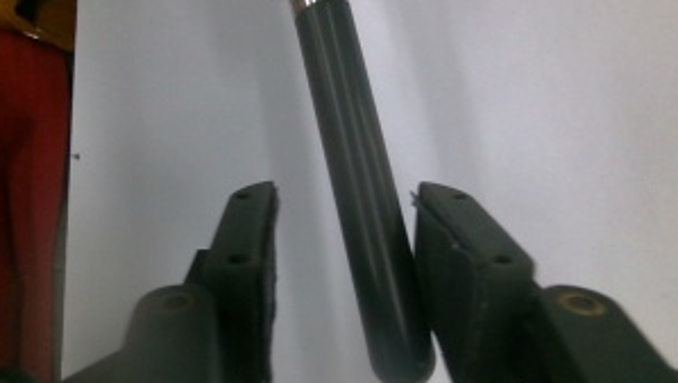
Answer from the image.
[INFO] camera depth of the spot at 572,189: 0.153 m
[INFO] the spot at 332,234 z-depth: 0.152 m
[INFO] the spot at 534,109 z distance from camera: 0.157 m
